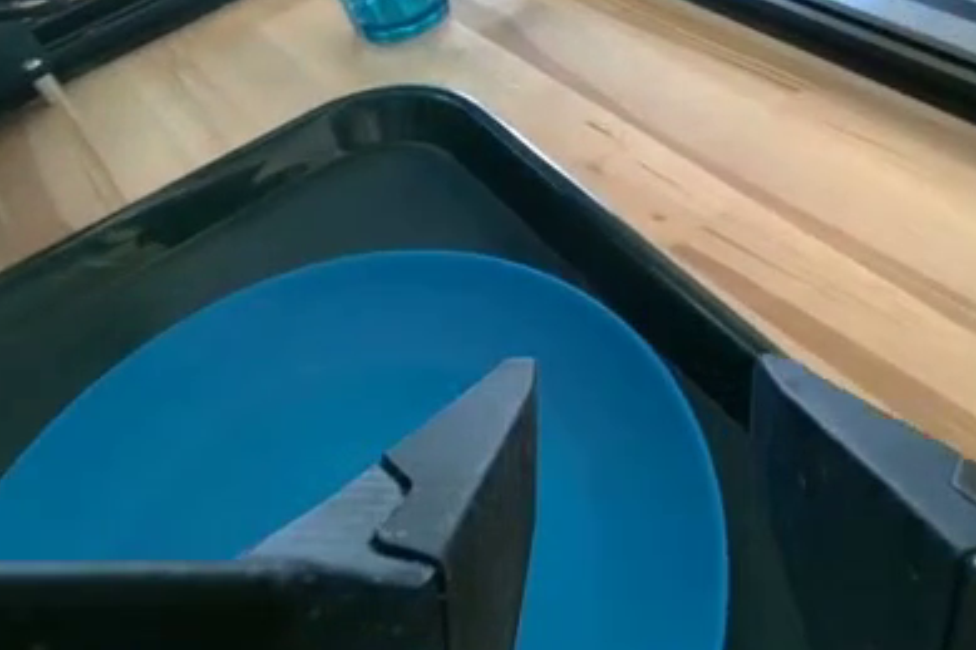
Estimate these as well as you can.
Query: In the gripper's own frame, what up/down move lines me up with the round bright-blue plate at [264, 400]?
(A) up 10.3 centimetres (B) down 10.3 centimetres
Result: B
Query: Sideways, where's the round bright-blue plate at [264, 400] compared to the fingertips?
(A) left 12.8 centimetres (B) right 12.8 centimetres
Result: A
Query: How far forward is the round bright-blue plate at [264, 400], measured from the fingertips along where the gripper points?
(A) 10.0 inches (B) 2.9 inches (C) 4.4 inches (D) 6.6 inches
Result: D
